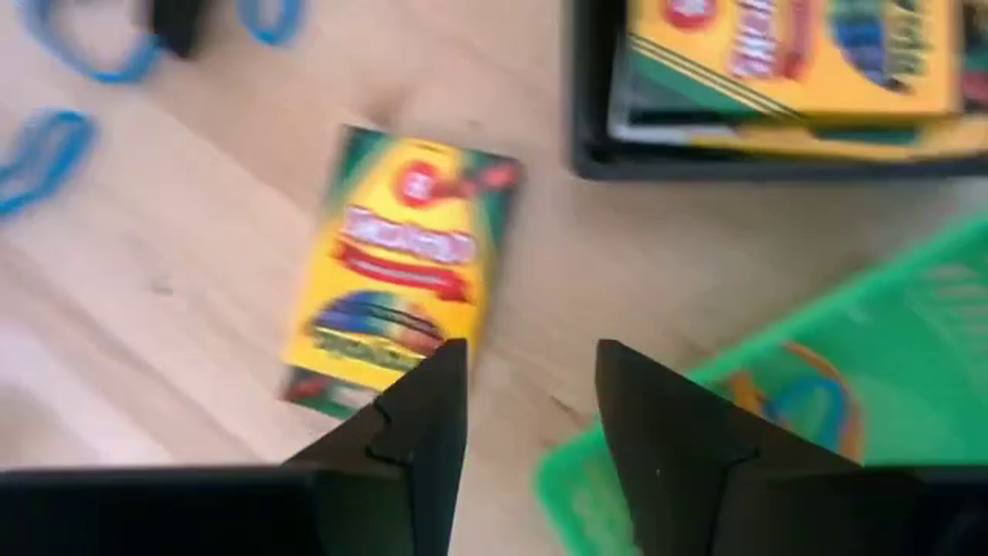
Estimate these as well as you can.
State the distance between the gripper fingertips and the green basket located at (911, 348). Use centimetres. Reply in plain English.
The gap between the jaw tips and the green basket located at (911, 348) is about 14.8 cm.
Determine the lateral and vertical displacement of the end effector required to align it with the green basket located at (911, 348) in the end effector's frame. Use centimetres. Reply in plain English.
In the end effector's frame, pointing the fingers straight at the green basket located at (911, 348) calls for a shift of 13.4 cm right and 2.8 cm down.
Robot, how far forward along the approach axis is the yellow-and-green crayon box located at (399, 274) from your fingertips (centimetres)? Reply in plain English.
To be level with the yellow-and-green crayon box located at (399, 274), the gripper must still advance 8.0 cm.
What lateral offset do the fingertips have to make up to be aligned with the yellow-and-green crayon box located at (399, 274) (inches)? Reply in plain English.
To line the gripper up with the yellow-and-green crayon box located at (399, 274), it needs to move 1.8 in left.
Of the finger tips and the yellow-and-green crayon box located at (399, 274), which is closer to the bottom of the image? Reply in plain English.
The finger tips are closer to the bottom edge than the yellow-and-green crayon box located at (399, 274).
